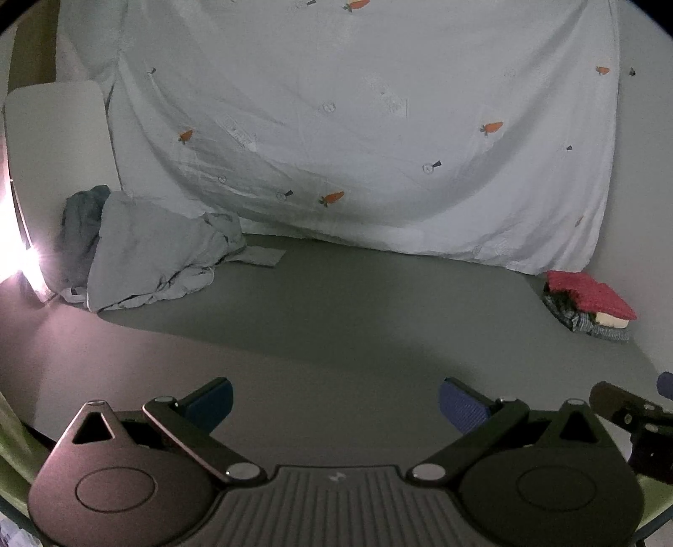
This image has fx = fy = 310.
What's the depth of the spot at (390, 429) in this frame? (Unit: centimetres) 40.9 centimetres from the camera.
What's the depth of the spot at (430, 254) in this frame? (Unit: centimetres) 91.4 centimetres from the camera.
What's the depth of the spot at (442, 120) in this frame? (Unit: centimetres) 68.0 centimetres from the camera.
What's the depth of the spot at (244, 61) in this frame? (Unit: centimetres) 62.0 centimetres from the camera.
